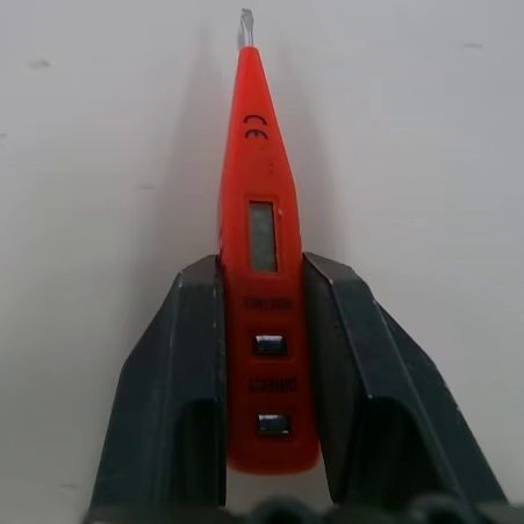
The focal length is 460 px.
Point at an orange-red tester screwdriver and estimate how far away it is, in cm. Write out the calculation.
Location: (258, 245)
Edge pixels: (220, 243), (300, 240)
Size in pixels = √((300 − 220)² + (243 − 240)²) = 80 px
Physical size ≈ 1.5 cm
Distance from the camera = focal length × physical size ÷ size in pixels = 460 × 1.5 ÷ 80 = 8.6 cm
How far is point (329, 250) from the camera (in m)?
0.106
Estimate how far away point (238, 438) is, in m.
0.075
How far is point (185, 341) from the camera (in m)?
0.066
